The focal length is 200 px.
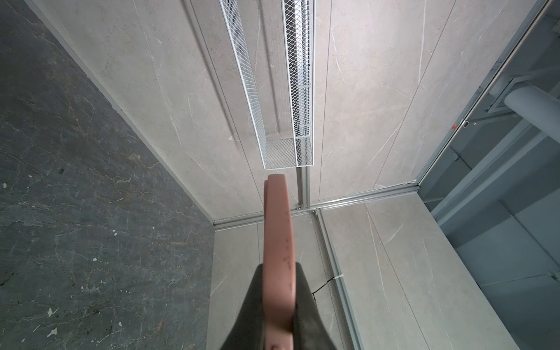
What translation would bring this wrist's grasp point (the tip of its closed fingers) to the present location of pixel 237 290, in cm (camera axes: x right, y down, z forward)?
(-16.4, 39.9, 66.9)

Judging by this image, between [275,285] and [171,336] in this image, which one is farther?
[171,336]

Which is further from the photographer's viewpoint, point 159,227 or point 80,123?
point 159,227

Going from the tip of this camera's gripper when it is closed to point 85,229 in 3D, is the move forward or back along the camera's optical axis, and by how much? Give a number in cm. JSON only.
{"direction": "forward", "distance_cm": 21.8}

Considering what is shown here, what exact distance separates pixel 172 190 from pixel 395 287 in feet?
2.666

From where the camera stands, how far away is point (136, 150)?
45.7cm

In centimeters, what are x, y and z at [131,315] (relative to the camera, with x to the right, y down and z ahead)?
(-27.9, 26.3, 37.1)

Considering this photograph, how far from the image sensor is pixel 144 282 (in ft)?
1.354

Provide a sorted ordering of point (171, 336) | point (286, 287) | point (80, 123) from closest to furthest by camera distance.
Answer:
point (286, 287) < point (80, 123) < point (171, 336)

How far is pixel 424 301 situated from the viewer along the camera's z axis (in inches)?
26.18

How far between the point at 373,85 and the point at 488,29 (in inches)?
10.28

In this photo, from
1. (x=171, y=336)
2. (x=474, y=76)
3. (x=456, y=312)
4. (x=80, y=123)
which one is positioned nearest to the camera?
(x=80, y=123)

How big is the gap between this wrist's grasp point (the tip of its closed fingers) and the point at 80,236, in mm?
378

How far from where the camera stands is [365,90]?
1.684ft

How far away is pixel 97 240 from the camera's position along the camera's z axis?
1.081 ft

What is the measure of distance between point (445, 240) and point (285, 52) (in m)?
0.886

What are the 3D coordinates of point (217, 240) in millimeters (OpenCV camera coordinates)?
(-280, 310, 885)

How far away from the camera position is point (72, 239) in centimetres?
29.3

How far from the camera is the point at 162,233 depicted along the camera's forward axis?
0.499m

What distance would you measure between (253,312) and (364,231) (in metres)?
0.873

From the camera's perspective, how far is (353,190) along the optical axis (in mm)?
883

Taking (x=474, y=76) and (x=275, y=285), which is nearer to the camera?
(x=275, y=285)

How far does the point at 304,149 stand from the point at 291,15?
286mm

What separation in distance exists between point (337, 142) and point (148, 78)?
1.746 ft

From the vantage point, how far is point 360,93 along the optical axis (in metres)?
0.517

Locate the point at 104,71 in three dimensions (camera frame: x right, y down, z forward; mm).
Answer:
(-353, -180, 394)

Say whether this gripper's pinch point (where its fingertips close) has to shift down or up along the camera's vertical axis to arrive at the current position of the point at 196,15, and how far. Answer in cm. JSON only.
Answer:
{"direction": "up", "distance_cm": 30.7}
